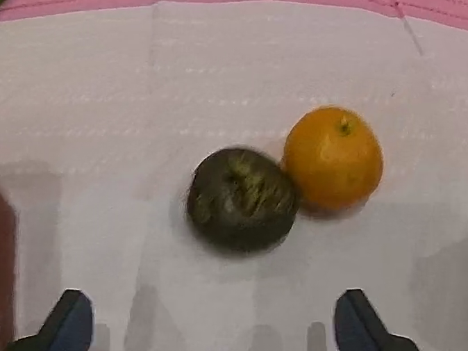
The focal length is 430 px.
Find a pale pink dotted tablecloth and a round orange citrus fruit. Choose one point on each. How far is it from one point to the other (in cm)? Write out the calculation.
Pale pink dotted tablecloth: at (149, 74), depth: about 21.0 cm
Round orange citrus fruit: at (333, 158), depth: about 15.0 cm
Gap in the image plane: about 8.9 cm
Depth gap = 21.0 - 15.0 = 6.0 cm
Total distance = sqrt(gap in the image plane^2 + depth gap^2) = sqrt(8.9^2 + 6.0^2) = 10.7 cm
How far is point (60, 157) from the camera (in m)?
0.185
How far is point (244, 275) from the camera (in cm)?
15.8
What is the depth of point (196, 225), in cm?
15.7
